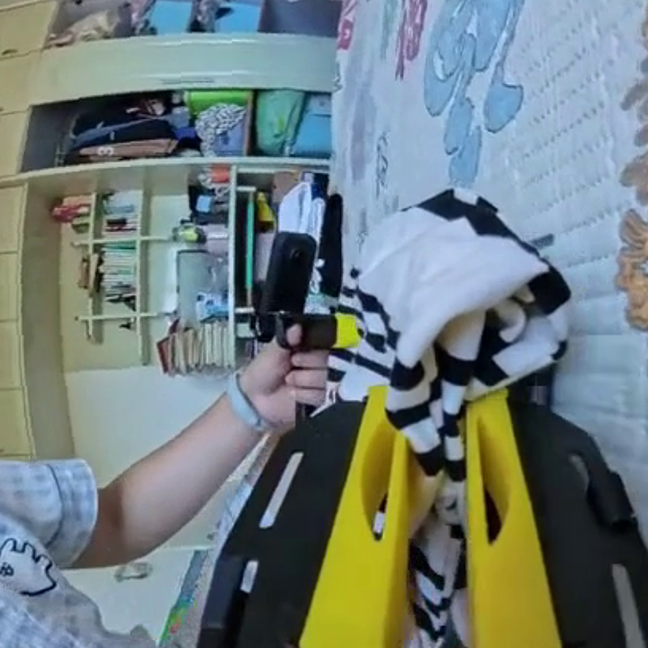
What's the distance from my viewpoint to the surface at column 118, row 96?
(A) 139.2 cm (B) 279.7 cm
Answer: (B)
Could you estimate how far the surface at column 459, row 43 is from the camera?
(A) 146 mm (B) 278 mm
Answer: (B)
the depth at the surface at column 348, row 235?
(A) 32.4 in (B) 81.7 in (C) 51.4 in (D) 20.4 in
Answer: (A)
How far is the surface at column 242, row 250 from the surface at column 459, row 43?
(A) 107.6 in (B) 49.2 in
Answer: (A)
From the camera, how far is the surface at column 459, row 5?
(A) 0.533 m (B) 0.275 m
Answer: (B)
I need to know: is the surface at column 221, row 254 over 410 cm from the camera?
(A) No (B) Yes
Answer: (A)
